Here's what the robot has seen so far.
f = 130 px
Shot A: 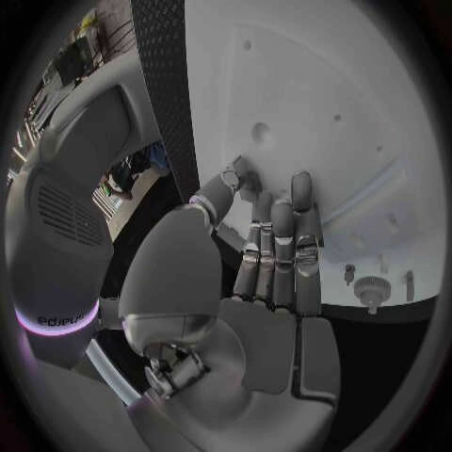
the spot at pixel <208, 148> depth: 13 cm
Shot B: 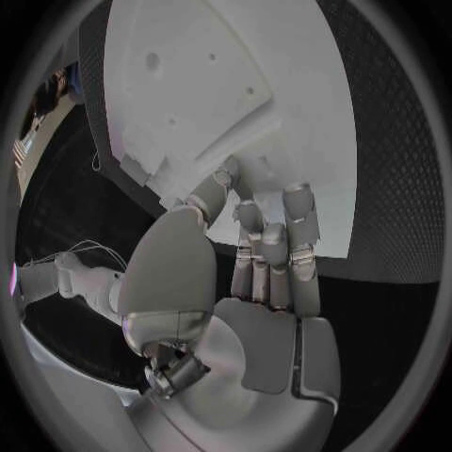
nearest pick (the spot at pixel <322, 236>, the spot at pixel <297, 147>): the spot at pixel <297, 147>
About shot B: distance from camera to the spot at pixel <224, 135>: 11 cm
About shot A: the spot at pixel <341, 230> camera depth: 9 cm
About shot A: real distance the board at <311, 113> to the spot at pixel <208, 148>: 11 cm
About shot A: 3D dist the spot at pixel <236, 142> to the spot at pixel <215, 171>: 6 cm
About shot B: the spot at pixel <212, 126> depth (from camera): 10 cm
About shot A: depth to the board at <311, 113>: 5 cm
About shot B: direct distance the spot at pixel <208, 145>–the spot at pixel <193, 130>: 2 cm
